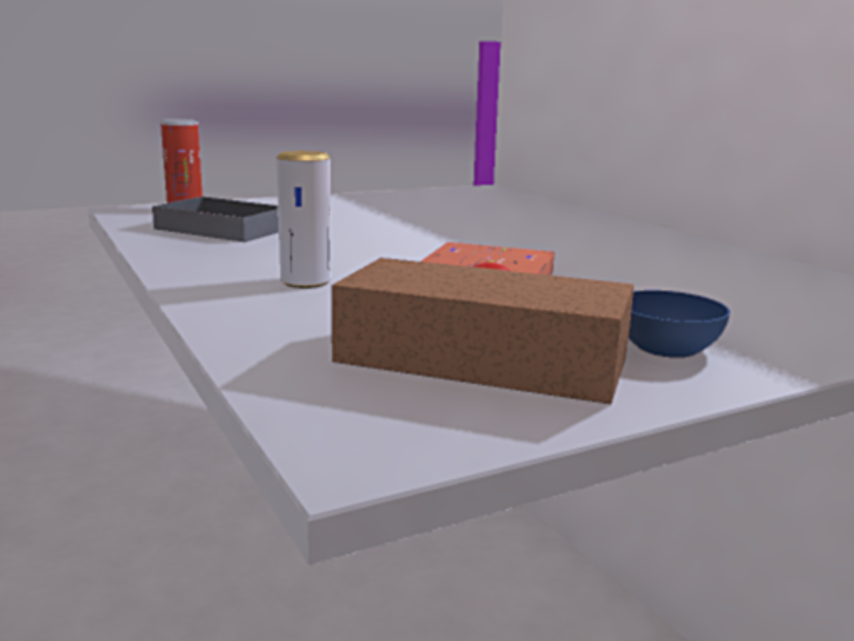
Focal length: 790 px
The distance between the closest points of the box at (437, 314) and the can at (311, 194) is 135 mm.
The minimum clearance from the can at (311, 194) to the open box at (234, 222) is 185 mm.
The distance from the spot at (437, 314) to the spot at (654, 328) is 177 mm.
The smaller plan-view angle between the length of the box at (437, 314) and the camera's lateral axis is 19°.
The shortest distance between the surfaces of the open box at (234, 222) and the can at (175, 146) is 37 mm.
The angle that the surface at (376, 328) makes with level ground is 90°.
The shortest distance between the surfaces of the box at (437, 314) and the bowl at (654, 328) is 5 mm.
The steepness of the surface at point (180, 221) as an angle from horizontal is 90°.
